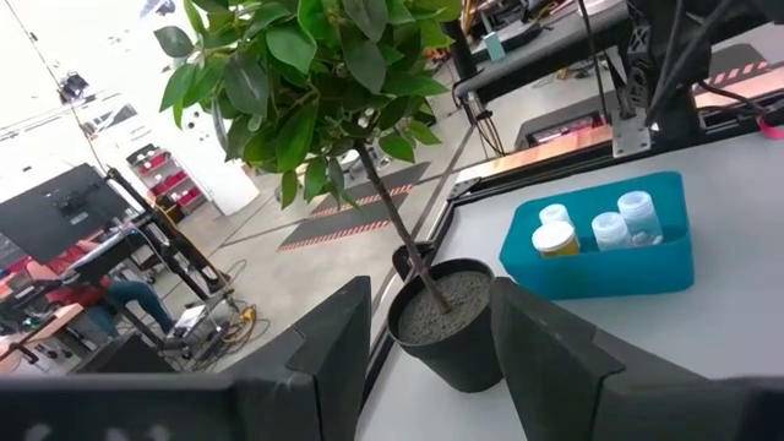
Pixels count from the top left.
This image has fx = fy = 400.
**Of the dark round plant pot at (458, 355) and the potted plant, which would the gripper's fingertips have to travel farther to reach?**
The dark round plant pot

**Would going 18 cm forward take the gripper's fingertips beyond the white cap at (554, 234)?**
No

**Hey, is the teal bin at (652, 270) at most 20 cm away from the gripper's fingertips if you measure in a straight line?**
No

**right or left: where does the potted plant have to go to get to the white cap at (554, 234)?**
Right

**With the white cap at (554, 234) as the reference, is the potted plant down or up on screen?**
Up

